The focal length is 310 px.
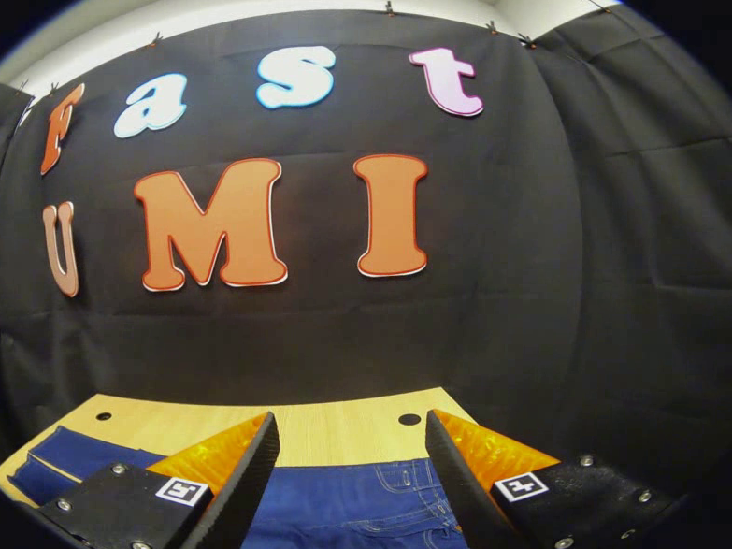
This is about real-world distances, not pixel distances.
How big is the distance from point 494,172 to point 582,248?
333 millimetres

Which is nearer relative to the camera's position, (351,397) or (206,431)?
(206,431)

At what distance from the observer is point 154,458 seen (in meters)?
0.37

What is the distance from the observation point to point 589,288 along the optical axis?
24.61 inches

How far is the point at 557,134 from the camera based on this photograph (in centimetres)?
63.0

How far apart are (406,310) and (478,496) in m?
0.66

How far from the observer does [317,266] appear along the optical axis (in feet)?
2.20

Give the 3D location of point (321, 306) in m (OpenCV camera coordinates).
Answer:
(-0.103, 0.083, 0.682)

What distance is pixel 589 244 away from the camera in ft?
2.03

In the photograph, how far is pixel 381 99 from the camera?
645 millimetres

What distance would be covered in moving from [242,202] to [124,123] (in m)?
0.52

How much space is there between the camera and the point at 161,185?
1.927ft

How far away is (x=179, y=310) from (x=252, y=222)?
0.31 meters

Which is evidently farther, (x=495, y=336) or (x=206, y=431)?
(x=495, y=336)

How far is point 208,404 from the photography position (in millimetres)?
665

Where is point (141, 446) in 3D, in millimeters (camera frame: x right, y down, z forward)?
(-473, 417, 396)

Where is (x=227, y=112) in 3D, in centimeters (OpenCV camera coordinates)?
(-34.1, -47.4, 59.7)

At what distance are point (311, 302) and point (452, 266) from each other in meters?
0.36

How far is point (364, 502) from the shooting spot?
1.083 feet

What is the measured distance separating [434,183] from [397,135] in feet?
0.54
